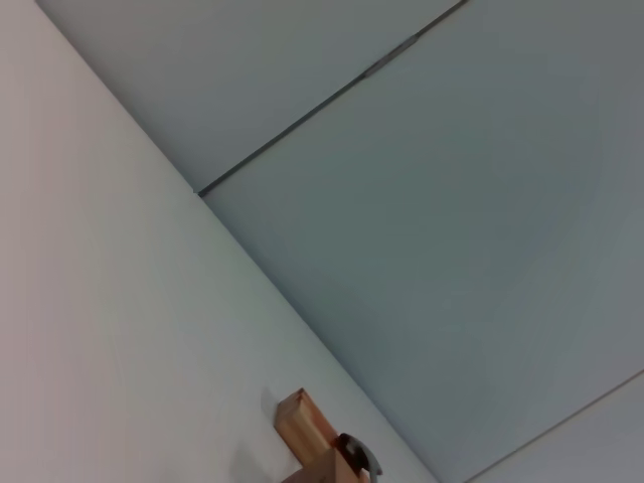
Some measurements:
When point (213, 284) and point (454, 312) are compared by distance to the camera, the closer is point (213, 284).
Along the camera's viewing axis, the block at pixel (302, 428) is 28.8 cm out.
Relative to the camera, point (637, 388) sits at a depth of 60.3 cm.
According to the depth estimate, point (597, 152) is 51.2 cm from the camera.
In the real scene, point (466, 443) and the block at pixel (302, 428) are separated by 36.8 cm, point to point.
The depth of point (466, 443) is 60.4 cm.
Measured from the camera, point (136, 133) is 42.8 cm away.
